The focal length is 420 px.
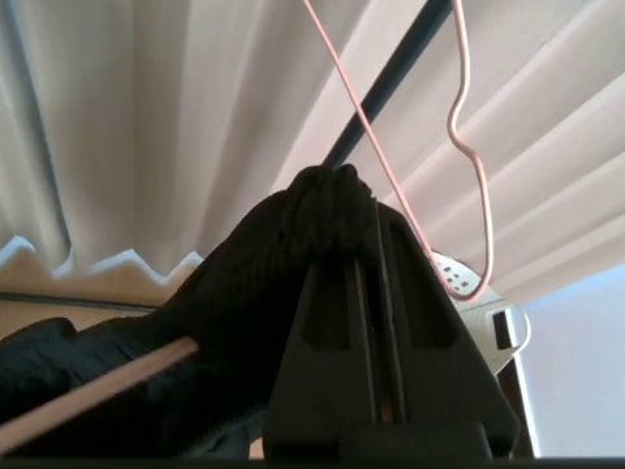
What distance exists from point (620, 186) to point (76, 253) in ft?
4.052

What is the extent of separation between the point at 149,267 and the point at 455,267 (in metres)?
0.877

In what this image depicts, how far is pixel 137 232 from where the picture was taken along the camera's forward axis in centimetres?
108.1

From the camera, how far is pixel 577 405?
118.4 centimetres

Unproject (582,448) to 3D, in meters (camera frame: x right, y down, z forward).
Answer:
(0.778, 0.617, 1.170)

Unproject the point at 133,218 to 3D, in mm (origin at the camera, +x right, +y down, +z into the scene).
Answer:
(-430, -40, 1041)

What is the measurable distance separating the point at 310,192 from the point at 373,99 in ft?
0.911

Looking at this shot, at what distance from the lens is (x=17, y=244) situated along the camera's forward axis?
1.112 metres

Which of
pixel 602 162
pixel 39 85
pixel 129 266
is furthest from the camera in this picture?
pixel 129 266

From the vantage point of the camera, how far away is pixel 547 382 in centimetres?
128.8

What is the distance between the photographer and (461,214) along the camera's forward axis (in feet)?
3.115

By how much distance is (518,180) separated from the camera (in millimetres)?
832

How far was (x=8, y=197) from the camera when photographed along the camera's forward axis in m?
0.952

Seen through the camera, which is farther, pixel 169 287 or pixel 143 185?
pixel 169 287

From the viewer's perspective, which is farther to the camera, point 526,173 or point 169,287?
point 169,287

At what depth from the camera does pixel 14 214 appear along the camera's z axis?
1.008m

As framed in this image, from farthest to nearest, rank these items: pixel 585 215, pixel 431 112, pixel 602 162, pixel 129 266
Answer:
1. pixel 129 266
2. pixel 585 215
3. pixel 602 162
4. pixel 431 112

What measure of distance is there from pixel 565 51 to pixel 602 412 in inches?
40.70

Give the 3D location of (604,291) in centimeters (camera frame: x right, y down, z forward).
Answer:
(83.7, 16.2, 116.3)

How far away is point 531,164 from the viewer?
0.778 m

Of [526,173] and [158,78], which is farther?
[526,173]

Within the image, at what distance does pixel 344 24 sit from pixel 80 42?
0.343 metres

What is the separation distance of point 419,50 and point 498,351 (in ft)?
3.357
